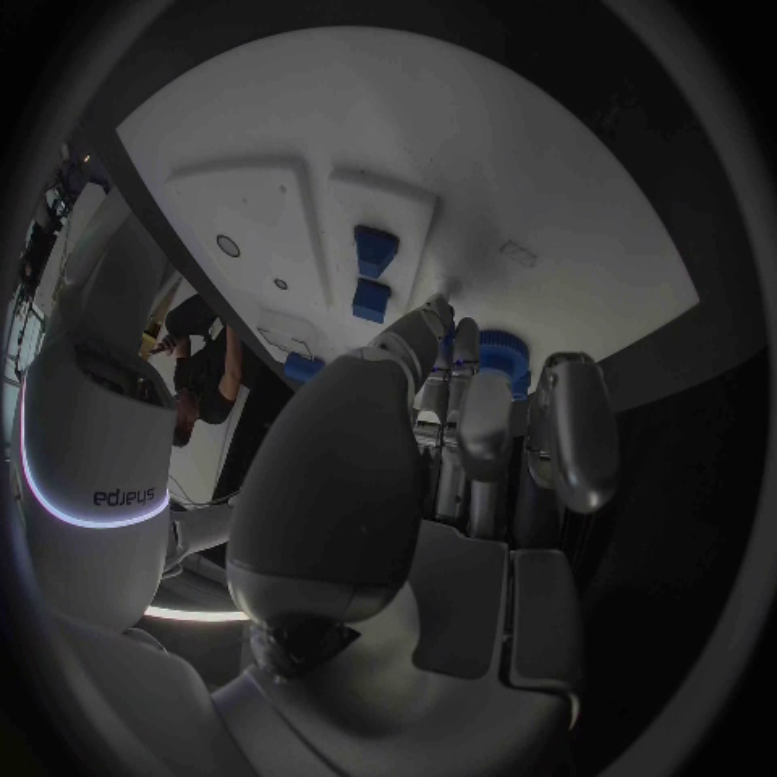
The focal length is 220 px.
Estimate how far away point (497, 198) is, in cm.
7.2
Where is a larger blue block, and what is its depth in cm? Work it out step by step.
Location: (371, 298)
Edges: (355, 296), (385, 305)
Size in pixels = sqrt((385 - 355)^2 + (305 - 296)^2) = 31 px
Real size: about 1.9 cm
Depth = focal length * real size / size in pixels = 220 * 1.9 / 31 = 13.5 cm
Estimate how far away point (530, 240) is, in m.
0.081
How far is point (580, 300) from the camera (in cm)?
9.3
